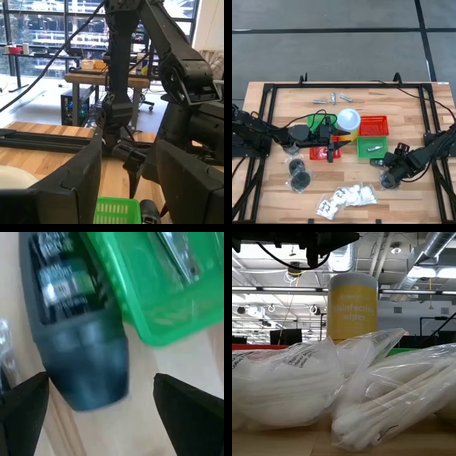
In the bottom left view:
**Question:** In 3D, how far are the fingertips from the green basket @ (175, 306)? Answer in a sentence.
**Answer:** The straight-line distance between the gripper tips and the green basket @ (175, 306) is 6.0 cm.

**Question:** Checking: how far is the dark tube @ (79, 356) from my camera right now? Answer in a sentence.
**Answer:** The picture puts the dark tube @ (79, 356) at a depth of 9.3 cm.

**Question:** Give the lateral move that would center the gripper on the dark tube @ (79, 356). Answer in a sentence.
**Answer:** The lateral move that lines the hand up with the dark tube @ (79, 356) is 1.2 cm to the left.

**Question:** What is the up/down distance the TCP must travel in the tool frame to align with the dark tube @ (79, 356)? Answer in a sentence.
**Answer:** In the wrist view, the vertical jog that puts the tool tip in line with the dark tube @ (79, 356) is 1.8 cm up.

